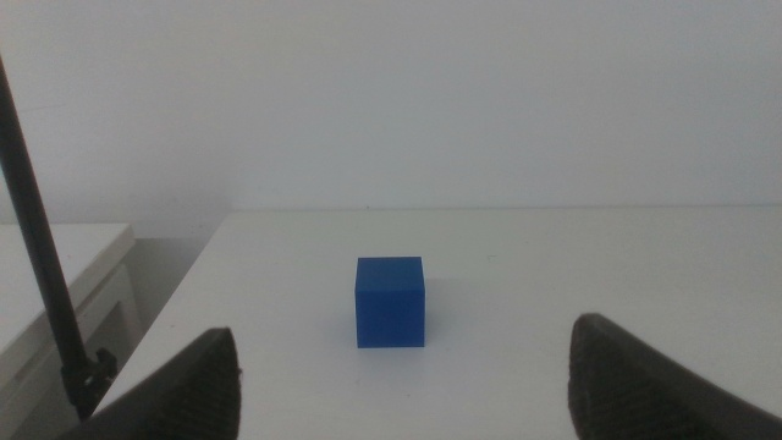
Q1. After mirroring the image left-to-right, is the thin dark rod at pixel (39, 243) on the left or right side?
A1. right

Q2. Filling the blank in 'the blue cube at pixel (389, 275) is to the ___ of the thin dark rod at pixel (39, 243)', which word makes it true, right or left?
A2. right

